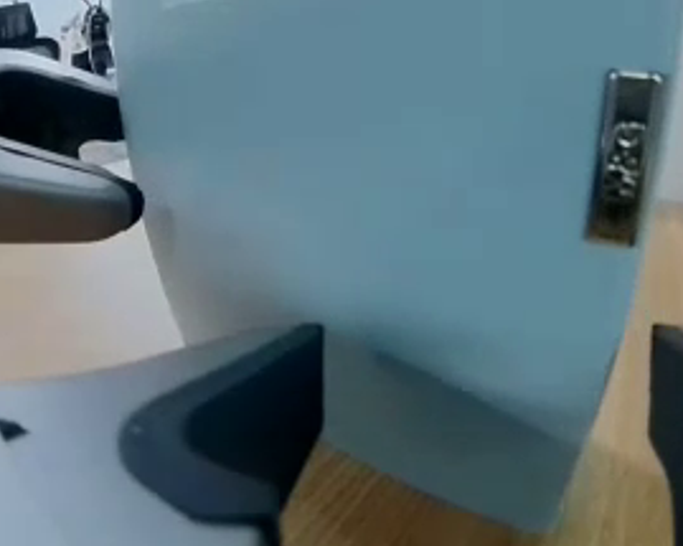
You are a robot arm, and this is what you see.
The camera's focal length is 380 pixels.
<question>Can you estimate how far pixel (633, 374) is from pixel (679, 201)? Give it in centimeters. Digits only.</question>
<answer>29.5</answer>
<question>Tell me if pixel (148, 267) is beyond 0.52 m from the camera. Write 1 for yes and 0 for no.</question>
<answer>0</answer>
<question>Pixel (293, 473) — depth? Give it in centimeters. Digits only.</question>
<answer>9.1</answer>
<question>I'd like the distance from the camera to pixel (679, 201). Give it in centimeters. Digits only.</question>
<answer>33.1</answer>
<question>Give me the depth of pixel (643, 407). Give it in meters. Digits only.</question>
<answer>0.172</answer>
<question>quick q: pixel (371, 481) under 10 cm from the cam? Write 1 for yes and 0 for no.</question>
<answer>0</answer>
